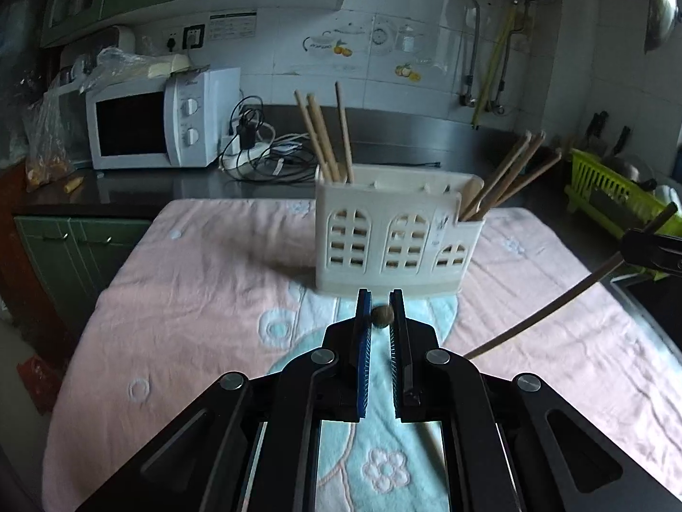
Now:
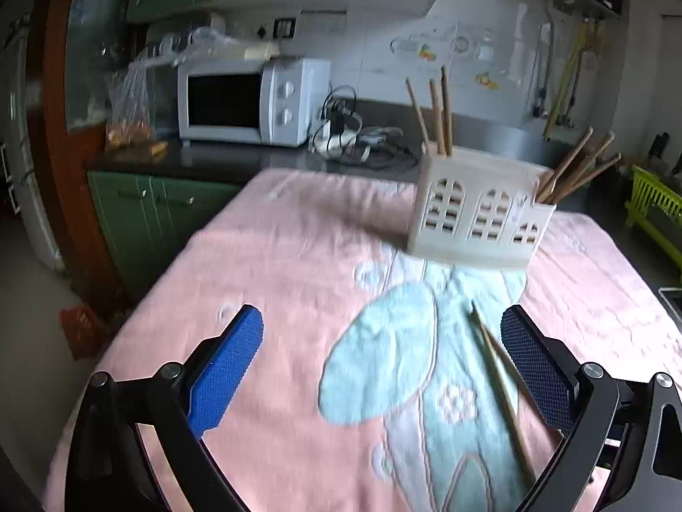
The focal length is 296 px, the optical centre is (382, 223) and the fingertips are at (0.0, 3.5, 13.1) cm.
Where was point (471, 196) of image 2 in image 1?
[378, 226]
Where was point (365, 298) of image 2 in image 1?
[271, 357]
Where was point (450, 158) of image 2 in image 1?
[349, 184]
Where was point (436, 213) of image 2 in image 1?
[340, 248]
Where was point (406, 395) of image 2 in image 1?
[327, 467]
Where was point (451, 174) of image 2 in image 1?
[351, 204]
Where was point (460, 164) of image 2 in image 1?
[361, 190]
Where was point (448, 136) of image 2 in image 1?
[346, 159]
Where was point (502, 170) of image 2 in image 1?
[414, 190]
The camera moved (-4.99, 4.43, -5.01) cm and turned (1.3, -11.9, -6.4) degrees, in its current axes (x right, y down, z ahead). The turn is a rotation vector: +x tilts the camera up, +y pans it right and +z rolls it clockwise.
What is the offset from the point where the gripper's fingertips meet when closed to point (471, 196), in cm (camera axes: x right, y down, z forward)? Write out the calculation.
Same point in image 1: (378, 226)
Lens distortion: small
With the camera's turn undone = (378, 226) rotated by (-1.3, 11.9, 6.4) degrees = (439, 236)
Shift in y = 236 - 196 = 40 px
Pixels from centre = 236 - 223 = 13 px
Depth = (focal length * move down - pixels from centre * move ahead) / shift = (296 * 4.43 - 13 * (-5.01)) / 40 = (1311.28 - (-65.13)) / 40 = 1376.41 / 40 = 34.4 cm
Right of the camera ~ 10.7 cm
Down from the camera ~ -3.2 cm
From the fingertips = (right, down, depth) - fingertips = (10.7, -3.2, 34.4) - (0.0, 3.5, 13.1) = (10.7, -6.7, 21.3) cm
Between the fingers? no
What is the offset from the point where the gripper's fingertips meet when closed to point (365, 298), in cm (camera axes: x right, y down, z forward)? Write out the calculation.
Same point in image 1: (271, 357)
Lens distortion: too large to triangulate
Depth ~ 31.8 cm
Right of the camera ~ -1.8 cm
Down from the camera ~ 8.3 cm
From the fingertips = (right, down, depth) - fingertips = (-1.8, 8.3, 31.8) - (0.0, 3.5, 13.1) = (-1.8, 4.8, 18.7) cm
Between the fingers? no
